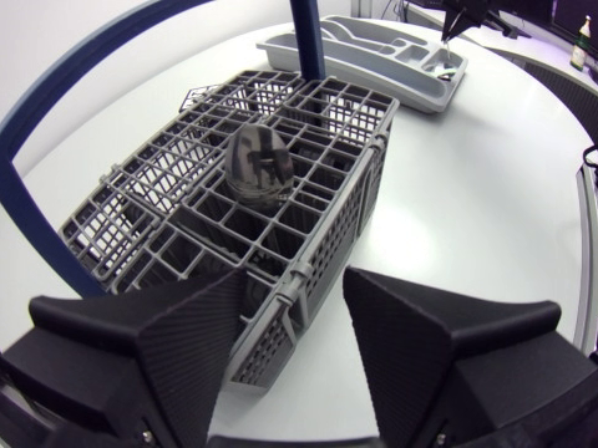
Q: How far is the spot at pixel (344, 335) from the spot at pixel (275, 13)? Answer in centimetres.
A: 97.0 centimetres.
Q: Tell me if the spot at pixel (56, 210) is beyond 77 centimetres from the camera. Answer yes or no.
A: No.
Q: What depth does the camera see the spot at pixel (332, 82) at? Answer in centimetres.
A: 20.0 centimetres.
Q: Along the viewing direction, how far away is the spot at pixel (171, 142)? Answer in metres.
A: 0.178 metres.
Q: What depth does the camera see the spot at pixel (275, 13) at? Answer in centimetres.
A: 75.4 centimetres.
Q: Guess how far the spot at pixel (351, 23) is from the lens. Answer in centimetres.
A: 55.5 centimetres.
